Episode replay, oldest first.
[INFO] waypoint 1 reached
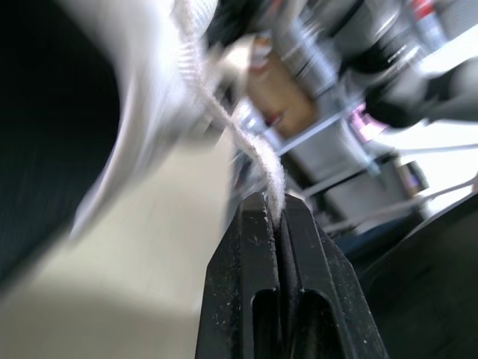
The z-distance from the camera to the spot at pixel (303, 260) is 61 mm.
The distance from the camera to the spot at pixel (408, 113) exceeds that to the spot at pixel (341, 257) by 220 mm.
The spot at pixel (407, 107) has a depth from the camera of 284 mm.
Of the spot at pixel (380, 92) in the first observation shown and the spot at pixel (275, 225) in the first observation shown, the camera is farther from the spot at pixel (380, 92) in the first observation shown.
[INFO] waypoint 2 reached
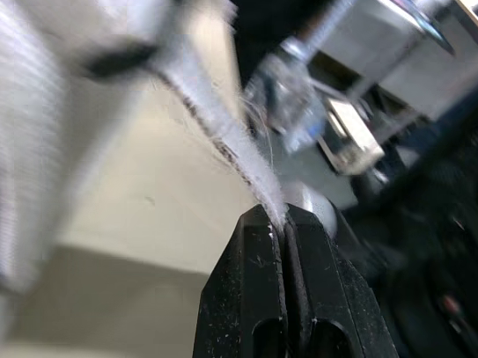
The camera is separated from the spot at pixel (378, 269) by 249 mm.
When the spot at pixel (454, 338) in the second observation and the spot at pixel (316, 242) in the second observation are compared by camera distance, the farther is the spot at pixel (454, 338) in the second observation.
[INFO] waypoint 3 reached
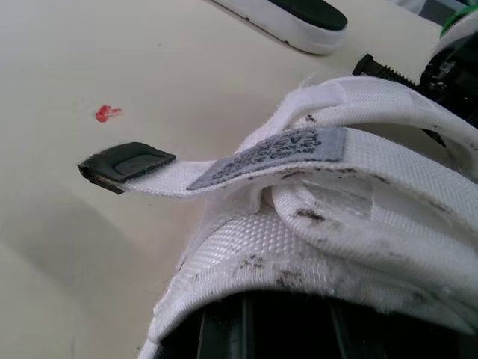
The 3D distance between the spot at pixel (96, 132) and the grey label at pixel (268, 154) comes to 115 mm.
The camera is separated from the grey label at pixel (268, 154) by 64 mm.
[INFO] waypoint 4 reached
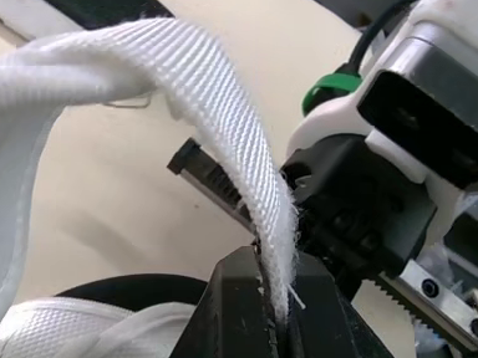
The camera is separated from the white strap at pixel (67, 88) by 58 mm.
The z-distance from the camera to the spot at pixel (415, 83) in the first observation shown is 276 mm.
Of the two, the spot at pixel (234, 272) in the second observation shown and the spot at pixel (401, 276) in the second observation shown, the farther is the spot at pixel (401, 276) in the second observation shown.
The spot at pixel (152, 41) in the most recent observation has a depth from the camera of 67 mm.
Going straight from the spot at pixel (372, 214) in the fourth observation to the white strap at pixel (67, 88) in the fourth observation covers 103 mm.
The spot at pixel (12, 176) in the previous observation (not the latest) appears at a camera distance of 119 mm.
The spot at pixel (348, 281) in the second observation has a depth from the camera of 66 mm.
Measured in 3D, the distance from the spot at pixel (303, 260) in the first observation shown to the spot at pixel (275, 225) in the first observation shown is 15 mm.
